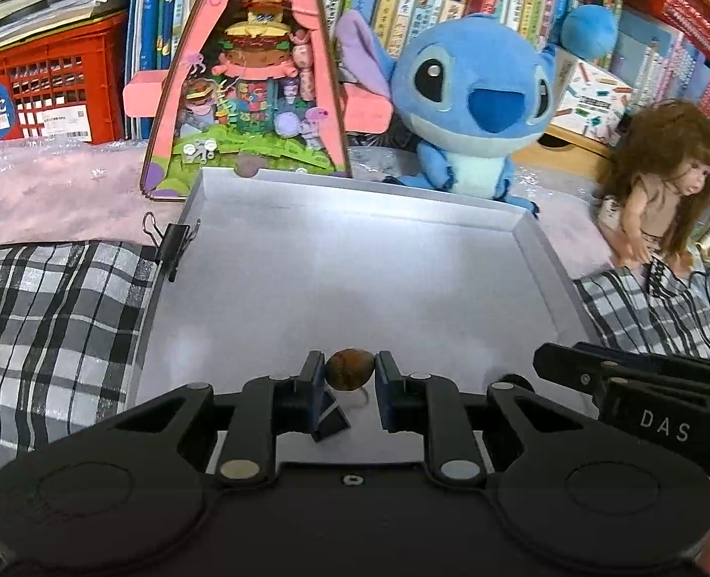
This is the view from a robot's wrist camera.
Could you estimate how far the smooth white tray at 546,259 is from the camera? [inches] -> 12.0 inches.
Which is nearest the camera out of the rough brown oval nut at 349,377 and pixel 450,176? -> The rough brown oval nut at 349,377.
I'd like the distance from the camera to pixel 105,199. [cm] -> 26.6 centimeters.
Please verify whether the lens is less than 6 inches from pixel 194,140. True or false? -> False.
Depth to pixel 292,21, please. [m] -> 0.205 meters.
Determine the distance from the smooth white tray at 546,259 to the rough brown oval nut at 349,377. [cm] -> 24.0 centimeters.
